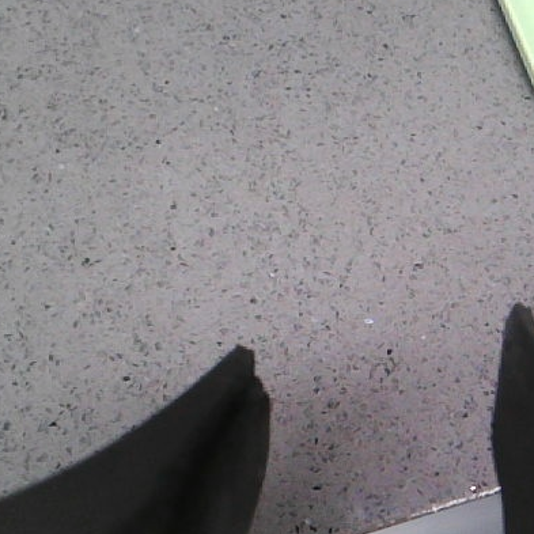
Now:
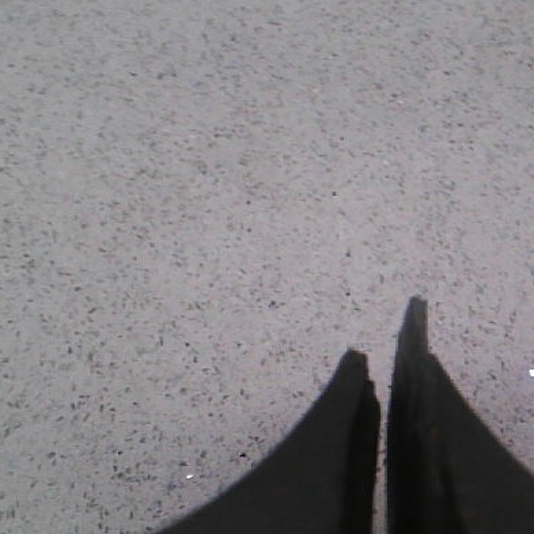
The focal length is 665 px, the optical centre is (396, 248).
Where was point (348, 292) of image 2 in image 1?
[173, 247]
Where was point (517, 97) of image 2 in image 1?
[354, 44]
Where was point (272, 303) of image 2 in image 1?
[85, 261]
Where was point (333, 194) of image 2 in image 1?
[157, 143]
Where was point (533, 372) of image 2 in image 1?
[367, 320]
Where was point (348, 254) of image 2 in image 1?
[174, 207]
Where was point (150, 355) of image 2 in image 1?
out of view
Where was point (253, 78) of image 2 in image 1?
[63, 13]
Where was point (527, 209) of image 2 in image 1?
[364, 159]
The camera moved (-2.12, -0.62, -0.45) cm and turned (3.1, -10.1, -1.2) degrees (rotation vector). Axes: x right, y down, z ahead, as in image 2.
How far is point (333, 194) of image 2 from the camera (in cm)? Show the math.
In image 1: (157, 143)
Lens distortion: small
With the camera's turn undone = (157, 143) rotated by (-3.1, 10.1, 1.2) degrees = (286, 180)
Shift in x = 286 − 333 = -47 px
Pixels from centre = 286 − 396 = -110 px
Depth = (focal length × move right − pixels from centre × move ahead) / shift = (665 × (-2.12) − (-110) × (-0.45)) / (-47) = (-1409.8 − 49.5) / (-47) = -1459.3 / (-47) = 31.0 cm
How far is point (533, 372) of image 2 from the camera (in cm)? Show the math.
In image 1: (367, 320)
Lens distortion: small
With the camera's turn undone = (367, 320) rotated by (-3.1, 10.1, 1.2) degrees = (483, 358)
Shift in x = 483 − 533 = -50 px
Pixels from centre = 483 − 396 = 87 px
Depth = (focal length × move right − pixels from centre × move ahead) / shift = (665 × (-2.12) − 87 × (-0.45)) / (-50) = (-1409.8 − (-39.15)) / (-50) = -1370.65 / (-50) = 27.4 cm
